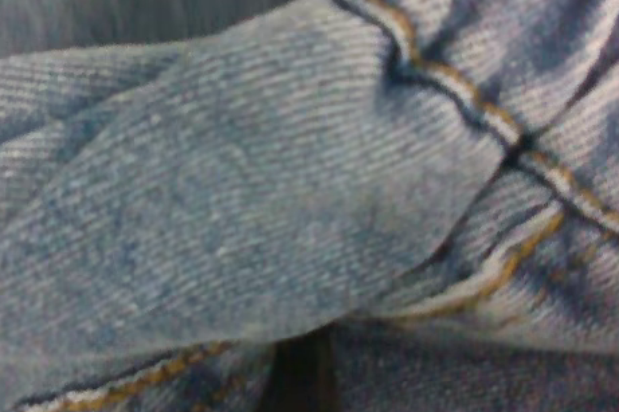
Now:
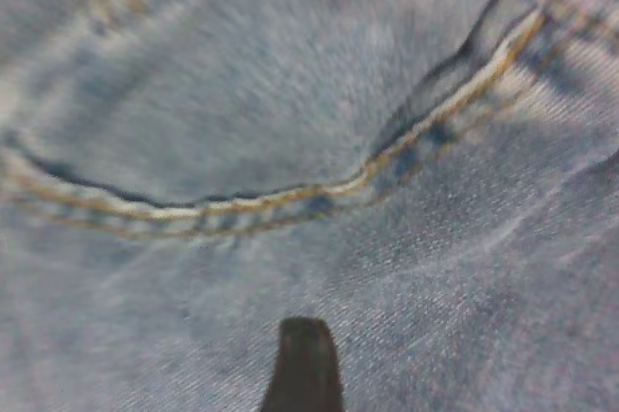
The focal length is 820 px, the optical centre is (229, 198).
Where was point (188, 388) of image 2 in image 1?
out of view
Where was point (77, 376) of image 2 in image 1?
out of view
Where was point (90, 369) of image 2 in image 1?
out of view
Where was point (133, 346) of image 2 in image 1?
out of view
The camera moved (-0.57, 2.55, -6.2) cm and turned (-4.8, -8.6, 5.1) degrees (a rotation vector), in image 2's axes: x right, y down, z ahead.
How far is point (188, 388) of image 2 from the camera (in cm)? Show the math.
In image 1: out of view, so can't triangulate
Estimated depth ≈ 22.3 cm
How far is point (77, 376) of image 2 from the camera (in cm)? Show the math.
In image 1: out of view, so can't triangulate
Estimated depth ≈ 23.0 cm
